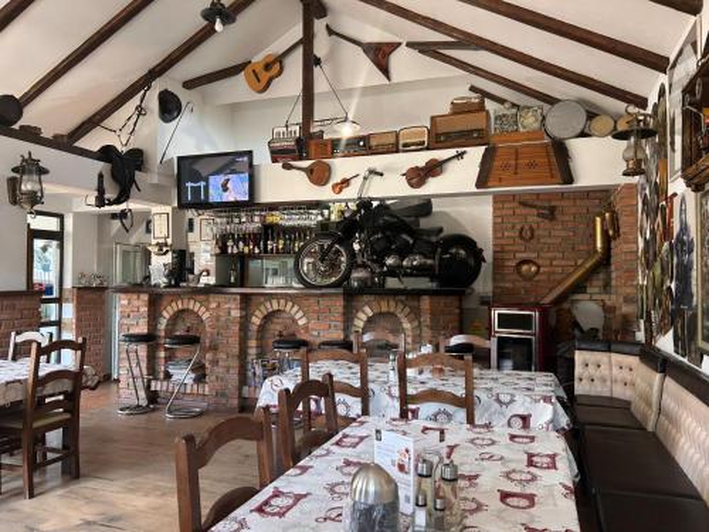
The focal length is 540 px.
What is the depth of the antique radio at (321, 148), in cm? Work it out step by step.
Edges: (307, 149), (332, 149)
Actual size ≈ 26.3 cm
Size in pixels = 332 − 307 = 25 px
Distance = focal length × actual size / size in pixels = 540 × 26.3 / 25 = 568.1 cm
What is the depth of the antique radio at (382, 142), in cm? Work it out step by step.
Edges: (367, 142), (398, 142)
Actual size ≈ 31.6 cm
Size in pixels = 398 − 367 = 31 px
Distance = focal length × actual size / size in pixels = 540 × 31.6 / 31 = 550.5 cm
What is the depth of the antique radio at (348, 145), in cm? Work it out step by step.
Edges: (332, 148), (368, 144)
Actual size ≈ 37.4 cm
Size in pixels = √((368 − 332)² + (148 − 144)²) = 36 px
Distance = focal length × actual size / size in pixels = 540 × 37.4 / 36 = 561.0 cm
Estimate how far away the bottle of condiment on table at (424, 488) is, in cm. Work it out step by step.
Edges: (426, 457), (422, 528)
Actual size ≈ 17.2 cm
Size in pixels = √((426 − 422)² + (528 − 457)²) = 71 px
Distance = focal length × actual size / size in pixels = 540 × 17.2 / 71 = 130.8 cm
